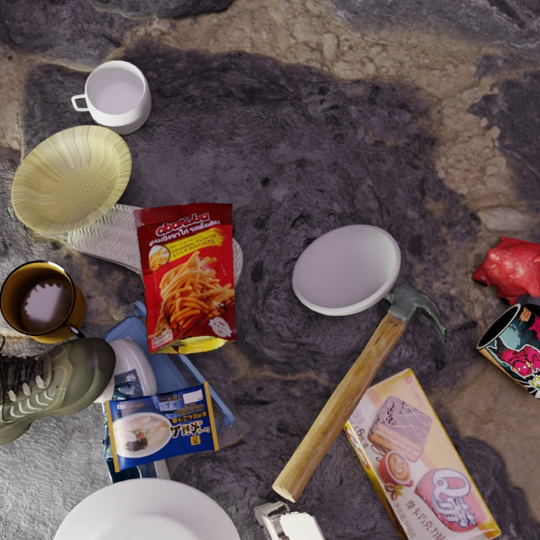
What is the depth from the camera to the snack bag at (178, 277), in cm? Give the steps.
Edges: (182, 205), (196, 352)
Actual size across the view ≈ 19.5 cm
Apparent size = √((196 - 182)² + (352 - 205)²) = 148 px
Focal length ≈ 690 px
Distance = focal length · actual size / apparent size = 690 · 19.5 / 148 = 90.9 cm
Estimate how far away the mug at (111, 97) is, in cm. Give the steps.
Edges: (87, 77), (149, 114)
Actual size across the view ≈ 10.7 cm
Apparent size = √((149 - 87)² + (114 - 77)²) = 72 px
Distance = focal length · actual size / apparent size = 690 · 10.7 / 72 = 102.5 cm
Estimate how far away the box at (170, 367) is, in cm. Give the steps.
Edges: (122, 320), (229, 426)
Actual size across the view ≈ 20.3 cm
Apparent size = √((229 - 122)² + (426 - 320)²) = 151 px
Distance = focal length · actual size / apparent size = 690 · 20.3 / 151 = 92.8 cm
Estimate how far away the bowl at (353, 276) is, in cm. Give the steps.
Edges: (293, 270), (400, 270)
Actual size across the view ≈ 14.5 cm
Apparent size = 400 - 293 = 107 px
Distance = focal length · actual size / apparent size = 690 · 14.5 / 107 = 93.5 cm
